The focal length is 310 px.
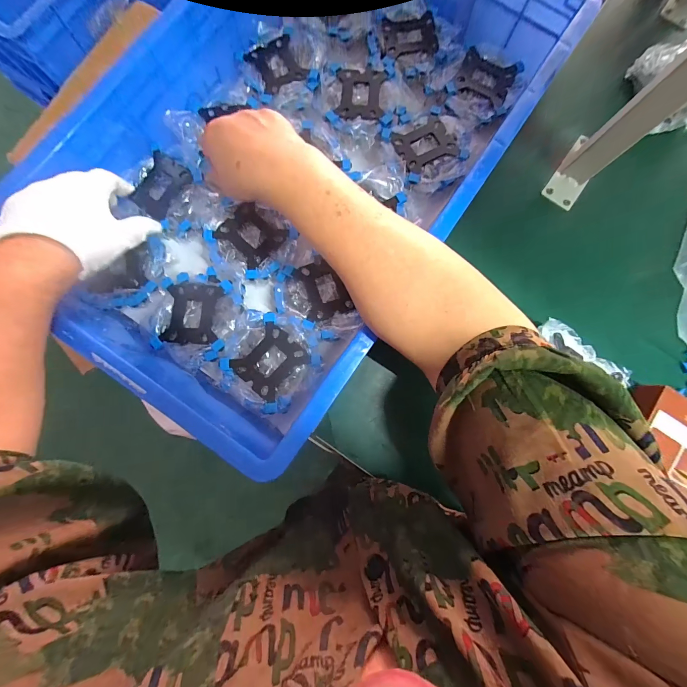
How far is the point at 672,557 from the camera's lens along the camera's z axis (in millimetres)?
137

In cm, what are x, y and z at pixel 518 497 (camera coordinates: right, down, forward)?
(10.4, 9.1, 18.4)

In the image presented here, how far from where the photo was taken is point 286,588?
24.3 cm

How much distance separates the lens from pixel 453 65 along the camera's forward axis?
1.390ft

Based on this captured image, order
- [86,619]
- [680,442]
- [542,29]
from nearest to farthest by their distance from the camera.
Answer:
[86,619] → [680,442] → [542,29]

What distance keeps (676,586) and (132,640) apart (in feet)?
0.999

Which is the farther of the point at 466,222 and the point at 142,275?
the point at 466,222

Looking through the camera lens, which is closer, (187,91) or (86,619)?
(86,619)

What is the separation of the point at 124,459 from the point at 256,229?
104.7 cm

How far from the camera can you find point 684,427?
323mm

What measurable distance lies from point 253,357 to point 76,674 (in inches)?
10.24

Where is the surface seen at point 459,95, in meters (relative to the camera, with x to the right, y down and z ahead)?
(0.157, -0.337, 0.420)

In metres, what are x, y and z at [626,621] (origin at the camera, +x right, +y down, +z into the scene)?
(0.118, 0.116, 0.130)

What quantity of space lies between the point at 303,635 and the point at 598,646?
174 millimetres

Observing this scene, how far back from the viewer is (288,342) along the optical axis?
0.369 metres

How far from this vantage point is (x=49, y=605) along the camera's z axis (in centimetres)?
19.9

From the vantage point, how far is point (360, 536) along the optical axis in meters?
0.276

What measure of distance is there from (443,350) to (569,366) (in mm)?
84

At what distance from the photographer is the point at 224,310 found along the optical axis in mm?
372

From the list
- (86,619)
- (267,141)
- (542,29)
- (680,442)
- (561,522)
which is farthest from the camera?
(542,29)

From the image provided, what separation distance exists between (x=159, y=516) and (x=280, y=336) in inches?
43.36

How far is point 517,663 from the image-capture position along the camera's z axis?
15.2 centimetres

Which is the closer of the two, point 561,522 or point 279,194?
point 561,522
